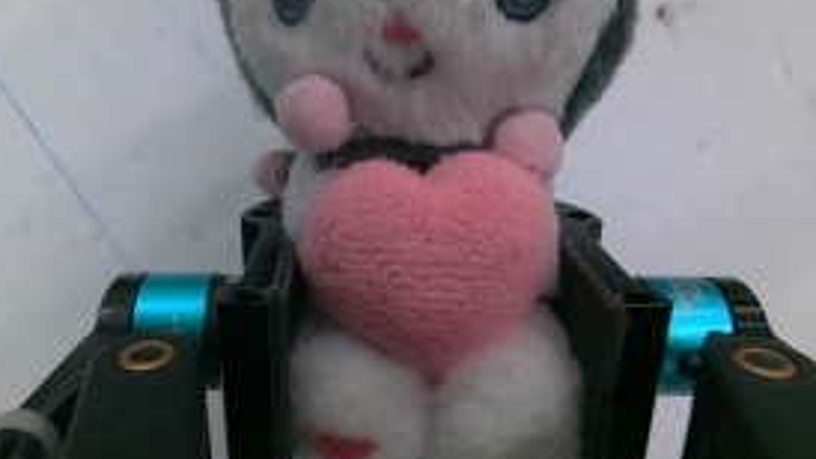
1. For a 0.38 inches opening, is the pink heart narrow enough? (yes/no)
No
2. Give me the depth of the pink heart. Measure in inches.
2
